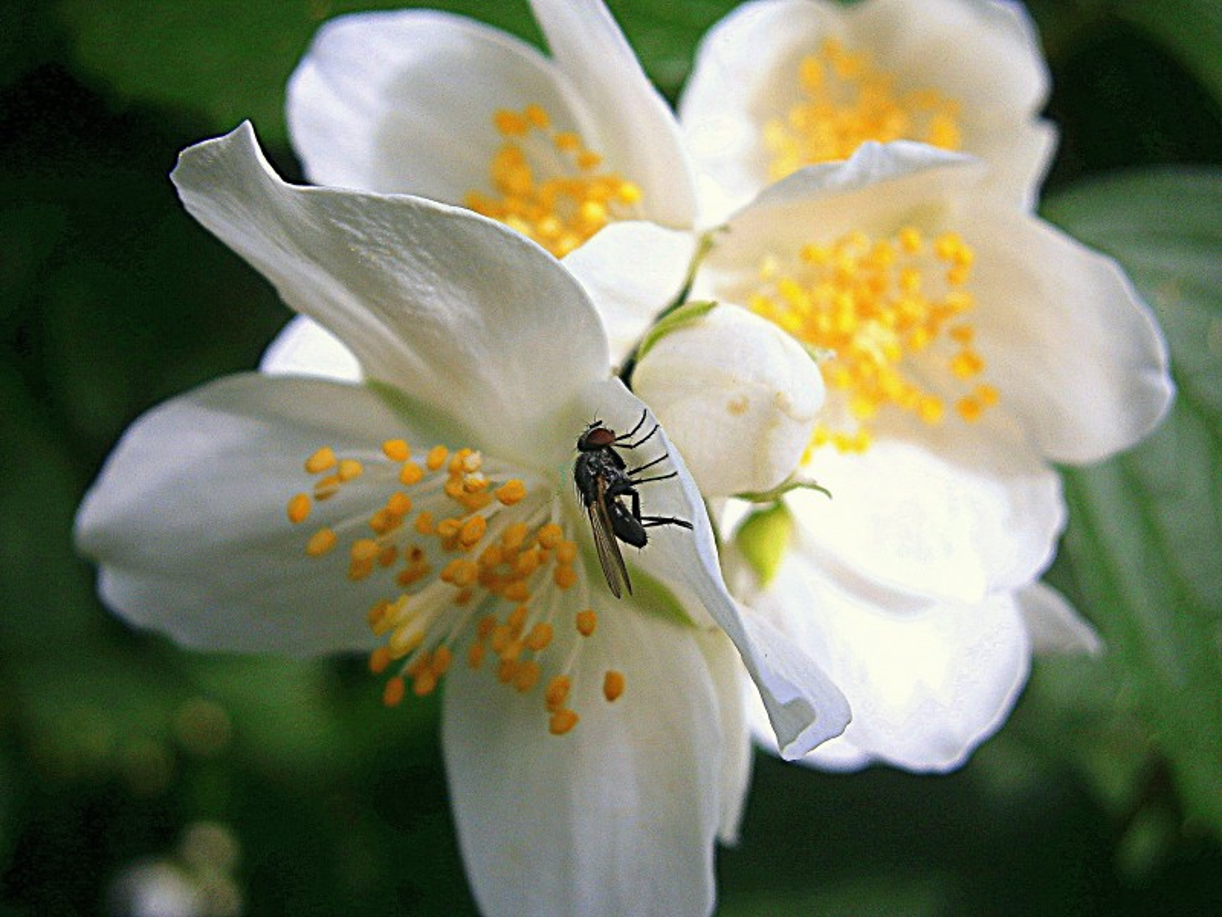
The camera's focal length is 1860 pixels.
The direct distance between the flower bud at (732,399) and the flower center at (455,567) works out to 1.3 cm.
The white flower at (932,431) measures 2.5 cm across.
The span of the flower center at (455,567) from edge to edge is 1.0 cm.
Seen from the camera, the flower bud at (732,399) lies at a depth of 6.6 cm.
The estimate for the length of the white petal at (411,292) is 1.6 cm.
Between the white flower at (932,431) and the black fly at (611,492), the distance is 1.9 cm.
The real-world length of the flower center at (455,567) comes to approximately 1.5 cm.
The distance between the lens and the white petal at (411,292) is 6.5 cm.
